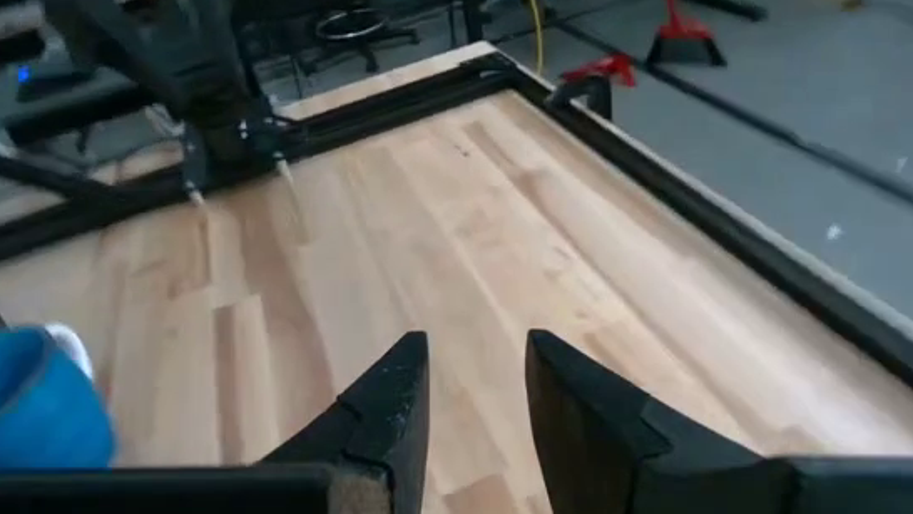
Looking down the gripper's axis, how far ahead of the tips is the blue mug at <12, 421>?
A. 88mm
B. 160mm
B. 160mm
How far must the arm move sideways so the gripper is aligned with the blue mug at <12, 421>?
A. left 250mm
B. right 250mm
A. left 250mm
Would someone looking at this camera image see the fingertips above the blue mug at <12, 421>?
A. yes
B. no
A. yes
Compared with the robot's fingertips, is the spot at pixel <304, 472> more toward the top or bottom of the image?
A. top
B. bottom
B. bottom
